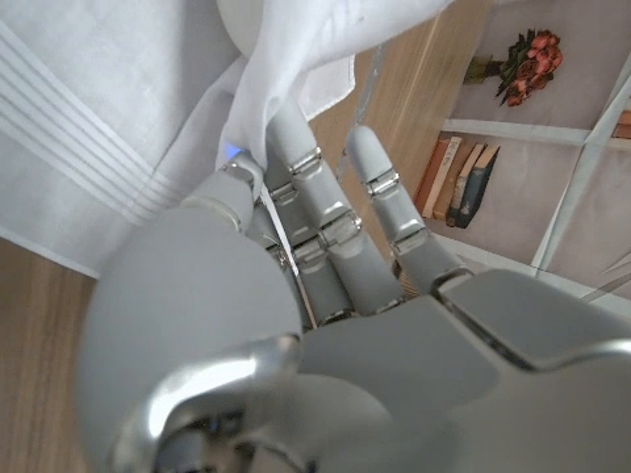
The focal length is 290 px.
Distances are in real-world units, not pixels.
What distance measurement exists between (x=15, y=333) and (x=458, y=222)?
53.0 centimetres

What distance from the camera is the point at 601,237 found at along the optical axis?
1.357ft

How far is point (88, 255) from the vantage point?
0.465ft

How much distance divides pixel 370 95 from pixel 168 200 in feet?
0.766

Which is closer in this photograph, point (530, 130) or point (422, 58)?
point (422, 58)

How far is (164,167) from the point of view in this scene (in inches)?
6.28

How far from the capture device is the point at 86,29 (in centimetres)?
11.4

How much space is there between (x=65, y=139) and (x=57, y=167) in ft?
0.040

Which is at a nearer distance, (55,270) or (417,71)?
(55,270)

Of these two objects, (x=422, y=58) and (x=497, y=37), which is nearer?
(x=422, y=58)

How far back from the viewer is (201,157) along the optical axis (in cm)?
17.6

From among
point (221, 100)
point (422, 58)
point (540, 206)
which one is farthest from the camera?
point (540, 206)

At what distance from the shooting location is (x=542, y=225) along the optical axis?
44.4 cm

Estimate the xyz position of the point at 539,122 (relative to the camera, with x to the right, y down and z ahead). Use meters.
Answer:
(0.304, -0.143, 0.452)

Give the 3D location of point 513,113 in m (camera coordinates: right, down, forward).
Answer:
(0.281, -0.162, 0.469)

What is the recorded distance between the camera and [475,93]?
0.501 m

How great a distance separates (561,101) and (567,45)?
6.8 centimetres

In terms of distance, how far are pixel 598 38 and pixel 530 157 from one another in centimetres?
14.1

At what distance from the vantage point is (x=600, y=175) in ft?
1.369

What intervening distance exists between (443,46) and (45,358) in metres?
0.509

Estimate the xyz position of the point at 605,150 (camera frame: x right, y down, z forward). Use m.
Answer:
(0.353, -0.097, 0.415)

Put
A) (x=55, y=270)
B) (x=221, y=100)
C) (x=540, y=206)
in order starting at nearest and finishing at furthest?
1. (x=55, y=270)
2. (x=221, y=100)
3. (x=540, y=206)

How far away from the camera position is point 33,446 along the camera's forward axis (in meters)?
0.149
